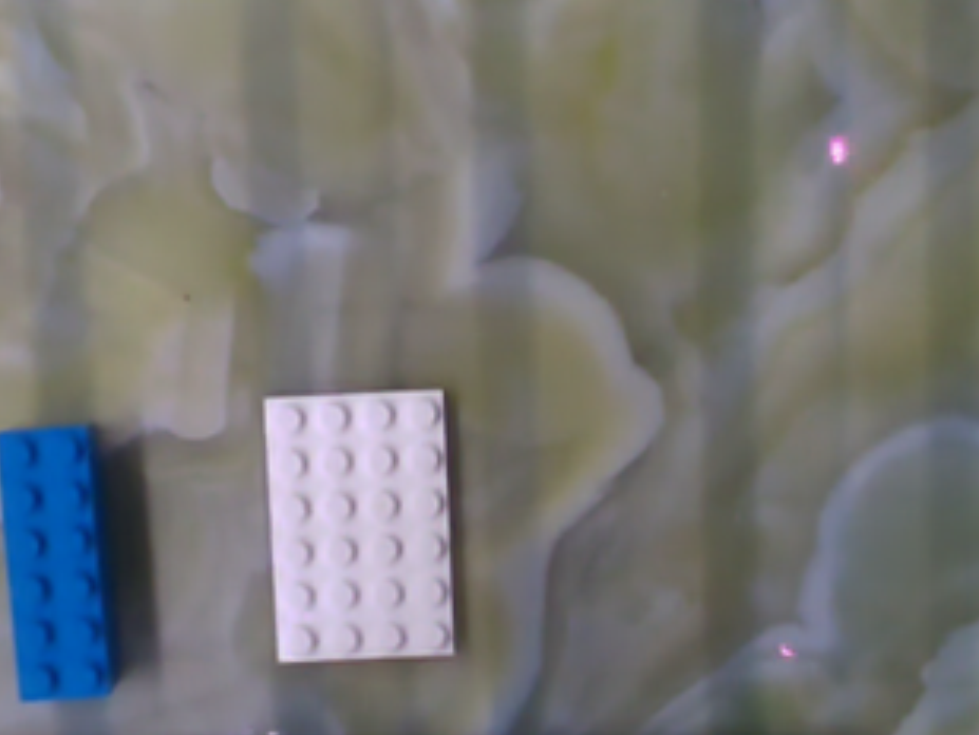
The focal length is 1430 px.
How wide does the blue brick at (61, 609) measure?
Just about 1.7 cm.

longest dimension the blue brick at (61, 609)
It's about 4.8 cm long.

